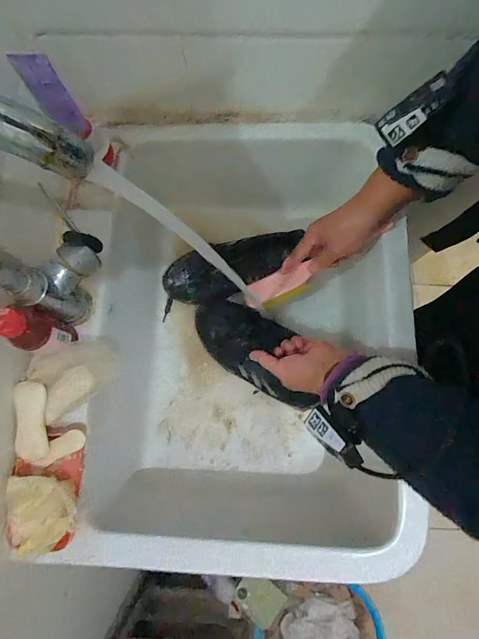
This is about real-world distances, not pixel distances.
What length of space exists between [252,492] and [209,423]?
12.5 cm

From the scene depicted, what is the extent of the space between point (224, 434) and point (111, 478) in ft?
0.594

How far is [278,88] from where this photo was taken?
0.453 m

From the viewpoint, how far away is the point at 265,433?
573 mm

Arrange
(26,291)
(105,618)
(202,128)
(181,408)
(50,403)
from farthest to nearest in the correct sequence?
1. (105,618)
2. (181,408)
3. (202,128)
4. (50,403)
5. (26,291)

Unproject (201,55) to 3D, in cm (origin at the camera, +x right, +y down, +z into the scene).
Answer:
(-4.7, -32.5, 42.5)

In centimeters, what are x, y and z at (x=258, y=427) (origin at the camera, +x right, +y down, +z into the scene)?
(3.2, 18.0, 57.7)

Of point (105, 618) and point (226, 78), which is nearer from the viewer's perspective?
point (226, 78)

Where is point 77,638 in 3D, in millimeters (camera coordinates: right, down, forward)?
(-329, 647, 701)

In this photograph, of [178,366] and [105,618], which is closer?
[178,366]

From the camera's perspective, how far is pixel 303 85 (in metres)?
0.447

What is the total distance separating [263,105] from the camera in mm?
481

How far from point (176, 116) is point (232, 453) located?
527mm

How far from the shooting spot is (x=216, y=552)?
0.382m

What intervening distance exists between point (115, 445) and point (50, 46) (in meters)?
0.539

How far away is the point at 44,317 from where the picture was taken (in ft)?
1.273

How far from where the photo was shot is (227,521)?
19.87 inches

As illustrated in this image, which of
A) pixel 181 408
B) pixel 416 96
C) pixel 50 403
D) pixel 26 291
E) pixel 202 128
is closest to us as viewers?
pixel 416 96

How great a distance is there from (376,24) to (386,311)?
1.084 feet

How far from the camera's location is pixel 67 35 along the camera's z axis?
0.405 metres

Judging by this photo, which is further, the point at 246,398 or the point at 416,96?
the point at 246,398

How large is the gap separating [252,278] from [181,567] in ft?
1.271

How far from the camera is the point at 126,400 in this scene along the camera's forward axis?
567mm
